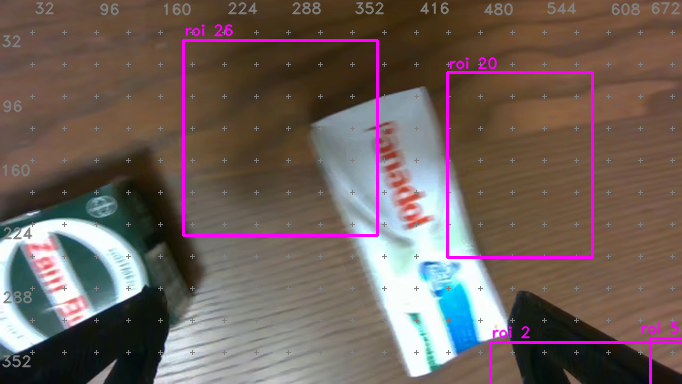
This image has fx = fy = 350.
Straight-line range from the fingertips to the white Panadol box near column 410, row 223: 6.1 cm.
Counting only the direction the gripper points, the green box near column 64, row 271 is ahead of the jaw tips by 3.3 cm.
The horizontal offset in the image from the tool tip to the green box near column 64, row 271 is 10.4 cm to the left.
